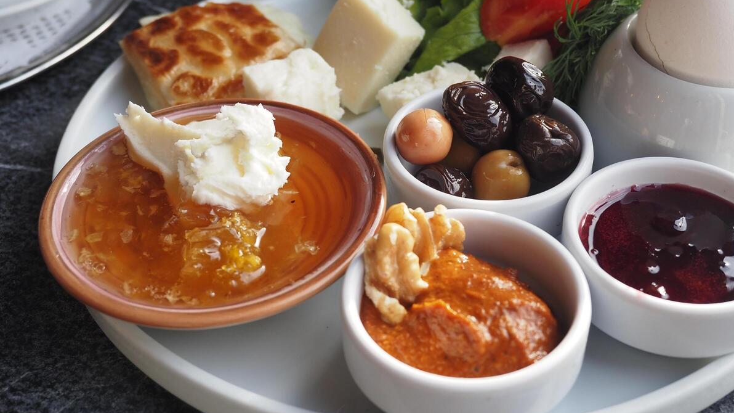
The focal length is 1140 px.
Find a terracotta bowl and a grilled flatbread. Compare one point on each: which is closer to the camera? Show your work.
Terracotta bowl: pixel (242, 309), depth ≈ 29.6 cm
Grilled flatbread: pixel (206, 50), depth ≈ 40.0 cm
Comparison: 29.6 < 40.0
Closer: terracotta bowl
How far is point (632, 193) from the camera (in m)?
0.333
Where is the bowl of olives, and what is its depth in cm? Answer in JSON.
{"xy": [490, 147], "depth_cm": 35.1}
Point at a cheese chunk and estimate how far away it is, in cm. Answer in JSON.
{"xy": [212, 155], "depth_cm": 32.4}
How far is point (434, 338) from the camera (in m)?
0.285
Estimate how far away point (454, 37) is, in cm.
41.2
